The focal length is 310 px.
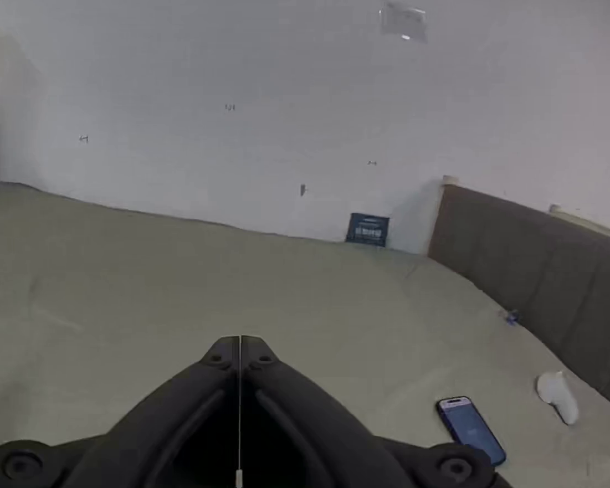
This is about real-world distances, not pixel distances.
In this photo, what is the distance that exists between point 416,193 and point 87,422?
1368 millimetres

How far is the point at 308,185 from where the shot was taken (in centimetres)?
127.4

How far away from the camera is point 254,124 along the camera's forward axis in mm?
1168

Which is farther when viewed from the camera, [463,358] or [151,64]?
[151,64]

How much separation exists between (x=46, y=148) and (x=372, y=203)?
4.967ft

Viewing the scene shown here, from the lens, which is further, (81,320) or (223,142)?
(223,142)

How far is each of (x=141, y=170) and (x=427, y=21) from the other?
1434 mm

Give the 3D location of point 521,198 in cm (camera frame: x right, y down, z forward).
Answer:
(115.8, -19.2, 143.0)

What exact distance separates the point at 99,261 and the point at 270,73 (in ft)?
3.065

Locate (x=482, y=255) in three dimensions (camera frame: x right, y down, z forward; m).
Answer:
(0.583, 0.053, 0.945)

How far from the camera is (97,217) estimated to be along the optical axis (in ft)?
3.118

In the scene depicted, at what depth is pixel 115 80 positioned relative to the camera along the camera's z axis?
102.5 centimetres

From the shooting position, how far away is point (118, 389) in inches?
13.87

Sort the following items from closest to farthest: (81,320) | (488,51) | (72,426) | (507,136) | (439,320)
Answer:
(72,426)
(81,320)
(439,320)
(488,51)
(507,136)

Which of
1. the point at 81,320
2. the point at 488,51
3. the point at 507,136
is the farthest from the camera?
the point at 507,136

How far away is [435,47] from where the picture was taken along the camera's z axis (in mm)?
1153

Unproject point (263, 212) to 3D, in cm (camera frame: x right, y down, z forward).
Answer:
(-17.0, -12.9, 128.1)

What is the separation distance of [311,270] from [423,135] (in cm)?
80.2

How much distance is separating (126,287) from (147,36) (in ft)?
3.499

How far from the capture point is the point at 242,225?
4.221 ft

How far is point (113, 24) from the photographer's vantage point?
93.8 cm

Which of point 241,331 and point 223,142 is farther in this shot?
point 223,142

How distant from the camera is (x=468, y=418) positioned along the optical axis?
0.435 metres
